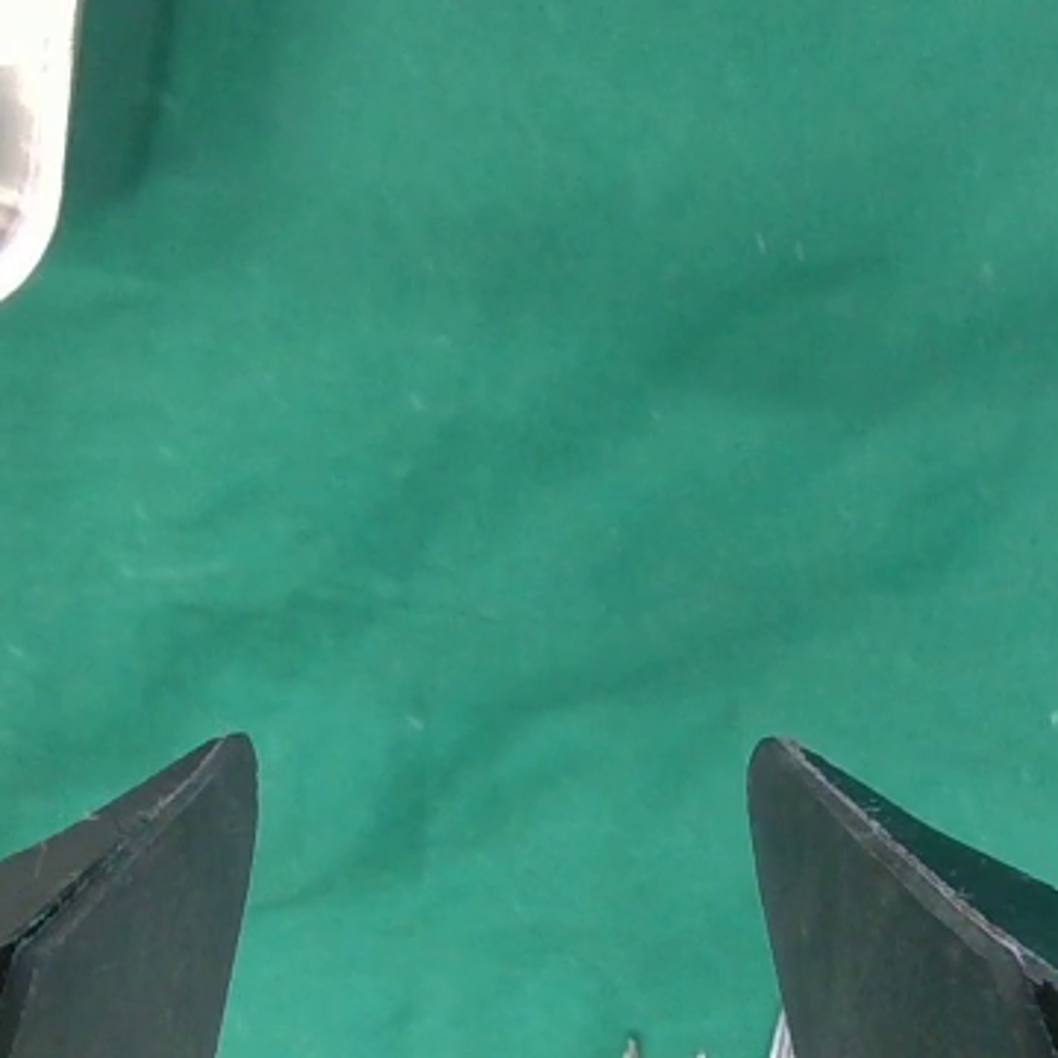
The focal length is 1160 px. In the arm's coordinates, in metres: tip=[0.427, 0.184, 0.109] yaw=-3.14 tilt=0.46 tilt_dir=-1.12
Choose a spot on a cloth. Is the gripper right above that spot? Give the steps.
Cloth: pixel (636, 339)
Where the gripper would land: (602, 514)
Offset right in the image ≈ 0.005 m
Offset up in the image ≈ 0.034 m
Image right, in the arm's axes = (cos(yaw), sin(yaw)) = (cos(-3.14), sin(-3.14)) = (-1.000, -0.002)
Image up, in the arm's axes = (-sin(yaw), cos(yaw)) = (0.002, -1.000)
Move = offset right · image right + offset up · image up = 0.005 · (-1.000, -0.002) + 0.034 · (0.002, -1.000) = (-0.005, -0.034) m
Target = tip + move = (0.427, 0.184) + (-0.005, -0.034) = (0.422, 0.150) m
Distance to move = √((-0.005)² + (-0.034)²) = 0.034 m
Lined up (within 0.02 m)? 0.034 ≥ 0.02, so no
